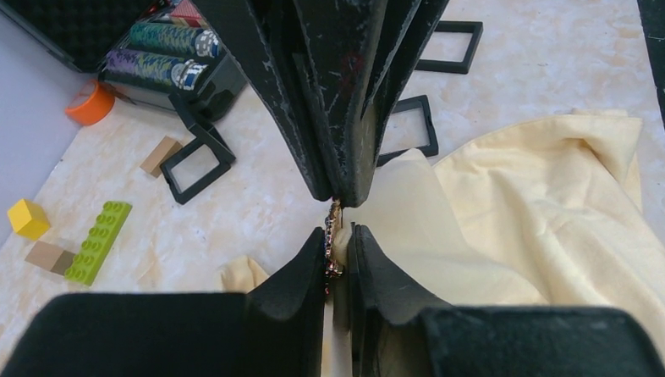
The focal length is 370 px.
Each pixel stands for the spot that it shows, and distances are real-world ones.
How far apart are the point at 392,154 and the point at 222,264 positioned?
0.636 feet

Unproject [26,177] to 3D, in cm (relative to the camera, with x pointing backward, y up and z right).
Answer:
(-49.9, 1.5, -41.3)

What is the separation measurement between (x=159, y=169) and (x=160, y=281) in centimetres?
14.4

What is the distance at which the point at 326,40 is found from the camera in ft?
0.212

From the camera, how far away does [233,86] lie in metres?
0.455

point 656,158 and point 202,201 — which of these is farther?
point 202,201

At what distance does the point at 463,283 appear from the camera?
0.272 m

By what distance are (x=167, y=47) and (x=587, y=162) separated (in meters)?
0.489

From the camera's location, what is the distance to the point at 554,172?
0.937 feet

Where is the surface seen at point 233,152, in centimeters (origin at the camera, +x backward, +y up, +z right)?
(-42.6, 4.2, -11.4)

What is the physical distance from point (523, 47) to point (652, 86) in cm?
11.7

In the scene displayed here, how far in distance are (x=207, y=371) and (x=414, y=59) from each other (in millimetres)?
98

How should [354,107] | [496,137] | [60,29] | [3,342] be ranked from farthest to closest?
[60,29]
[3,342]
[496,137]
[354,107]

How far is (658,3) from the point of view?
35.4cm

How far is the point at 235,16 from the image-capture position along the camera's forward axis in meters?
0.067

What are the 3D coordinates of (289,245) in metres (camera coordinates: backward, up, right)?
(-0.342, -0.053, -0.039)

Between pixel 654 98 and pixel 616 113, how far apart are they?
36mm

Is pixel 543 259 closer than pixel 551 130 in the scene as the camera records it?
Yes

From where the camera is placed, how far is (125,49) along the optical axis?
1.653 ft

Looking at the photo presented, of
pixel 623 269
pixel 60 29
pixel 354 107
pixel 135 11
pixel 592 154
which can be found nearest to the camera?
pixel 354 107

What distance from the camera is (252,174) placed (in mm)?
399

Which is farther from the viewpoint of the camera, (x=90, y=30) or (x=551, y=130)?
(x=90, y=30)

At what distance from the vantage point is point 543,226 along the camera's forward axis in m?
0.255
